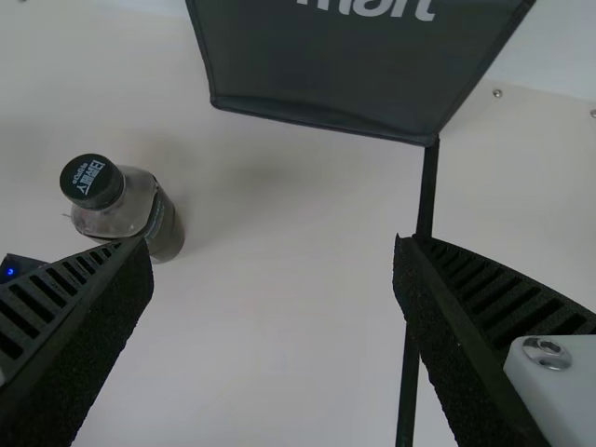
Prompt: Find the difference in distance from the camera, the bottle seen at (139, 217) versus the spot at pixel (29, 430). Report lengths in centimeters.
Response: 24

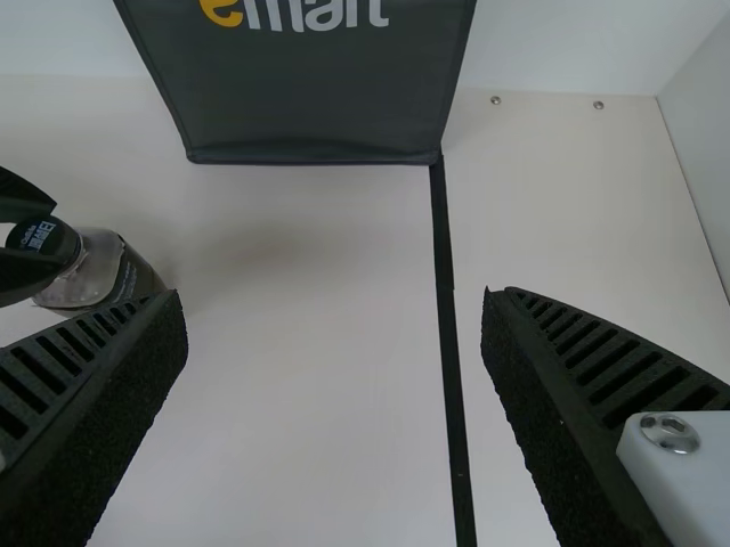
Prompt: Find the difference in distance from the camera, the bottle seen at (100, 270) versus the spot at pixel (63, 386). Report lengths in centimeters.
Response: 25

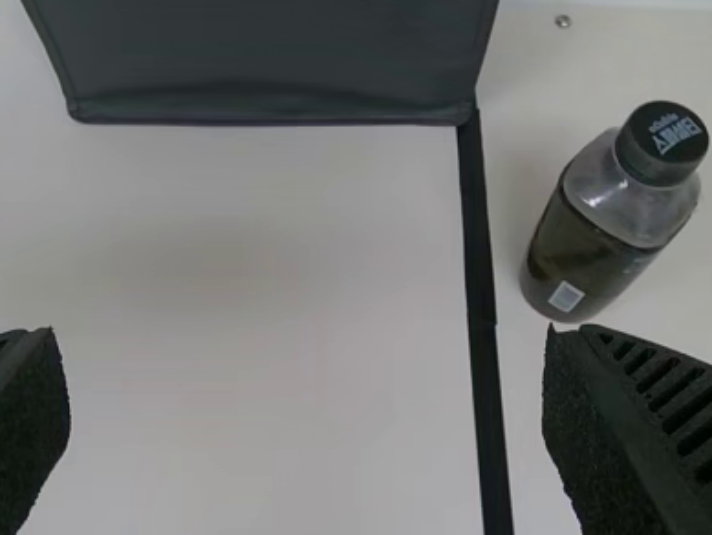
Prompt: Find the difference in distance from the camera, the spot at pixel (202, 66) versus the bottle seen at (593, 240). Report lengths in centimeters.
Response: 11

